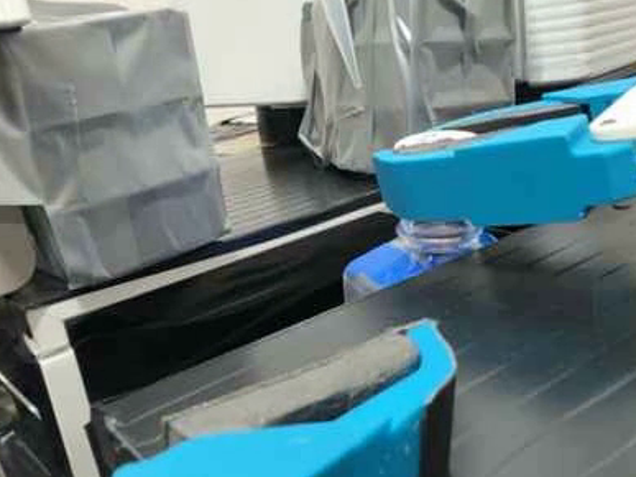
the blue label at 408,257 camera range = 13.2 in.
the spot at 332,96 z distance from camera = 19.2 in.
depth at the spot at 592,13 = 18.9 in.
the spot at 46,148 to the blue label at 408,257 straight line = 6.5 in.
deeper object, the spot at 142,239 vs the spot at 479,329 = The spot at 142,239.
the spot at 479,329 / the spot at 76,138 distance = 7.7 in.
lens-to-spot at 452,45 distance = 16.7 in.
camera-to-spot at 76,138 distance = 12.6 in.
